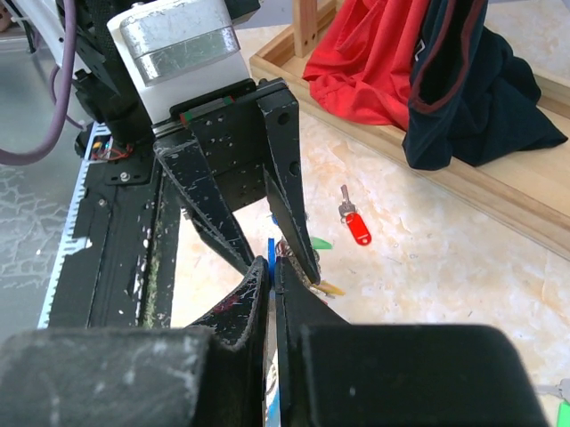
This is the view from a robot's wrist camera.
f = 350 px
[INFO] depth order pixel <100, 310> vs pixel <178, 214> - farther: pixel <178, 214>
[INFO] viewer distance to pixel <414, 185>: 49.4 cm
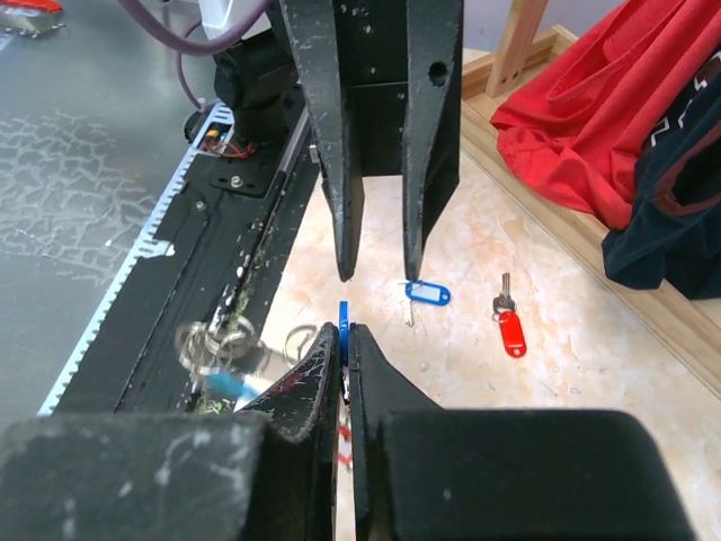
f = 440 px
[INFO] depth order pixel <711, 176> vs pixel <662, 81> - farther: pixel <662, 81>
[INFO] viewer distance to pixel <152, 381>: 41.3 cm
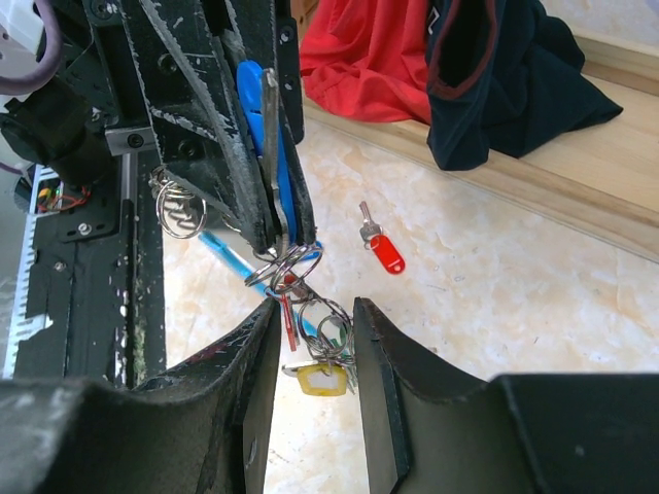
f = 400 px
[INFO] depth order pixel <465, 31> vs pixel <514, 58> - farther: pixel <514, 58>
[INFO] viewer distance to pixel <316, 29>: 49.8 cm
